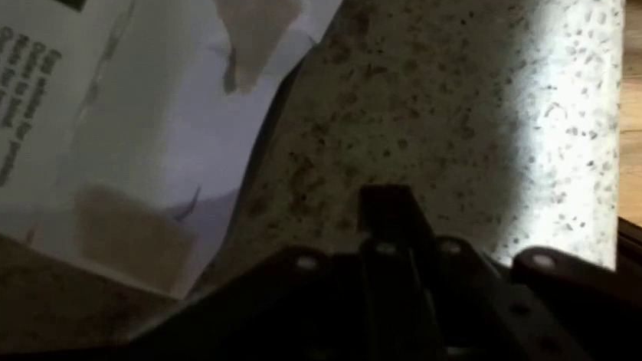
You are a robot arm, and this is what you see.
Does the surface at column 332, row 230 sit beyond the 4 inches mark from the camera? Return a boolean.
true

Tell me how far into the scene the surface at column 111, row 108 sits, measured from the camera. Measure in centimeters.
14.2 centimeters

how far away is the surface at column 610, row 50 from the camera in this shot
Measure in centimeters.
21.6 centimeters

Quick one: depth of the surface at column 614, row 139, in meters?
0.224 meters

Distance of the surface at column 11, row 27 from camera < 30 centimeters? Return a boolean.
true

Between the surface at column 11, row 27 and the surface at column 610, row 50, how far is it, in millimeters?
202 millimeters

